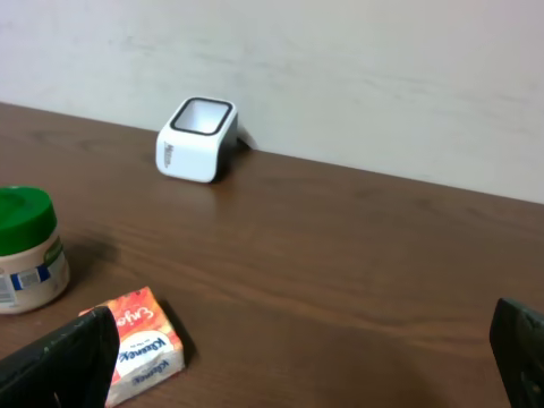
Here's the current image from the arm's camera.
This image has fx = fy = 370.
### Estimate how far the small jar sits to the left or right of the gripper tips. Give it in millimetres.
Left by 207 millimetres.

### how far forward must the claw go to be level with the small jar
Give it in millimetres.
Approx. 150 millimetres.

